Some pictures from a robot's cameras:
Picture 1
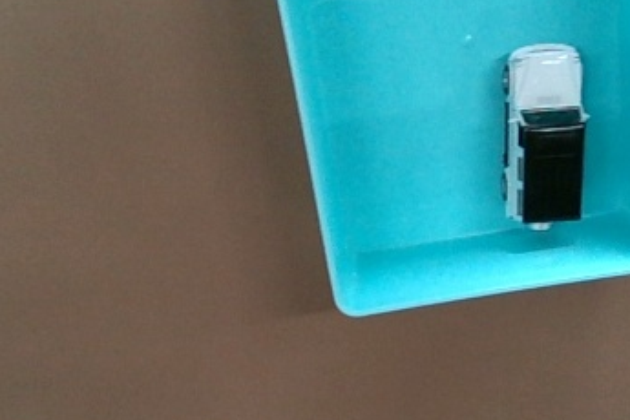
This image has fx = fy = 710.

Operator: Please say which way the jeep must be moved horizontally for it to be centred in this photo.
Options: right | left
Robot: left
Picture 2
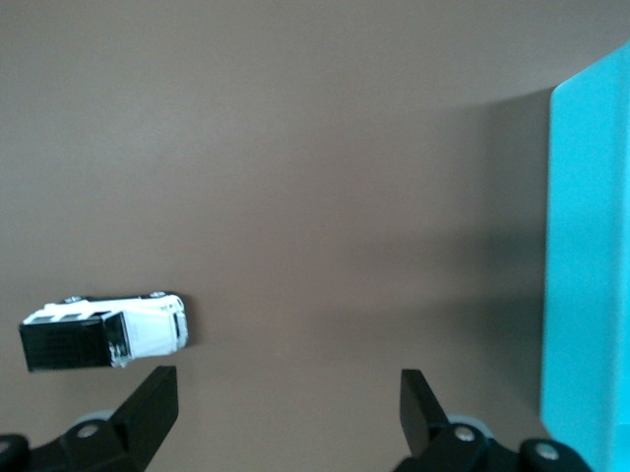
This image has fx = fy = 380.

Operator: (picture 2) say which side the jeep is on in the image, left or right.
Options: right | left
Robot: left
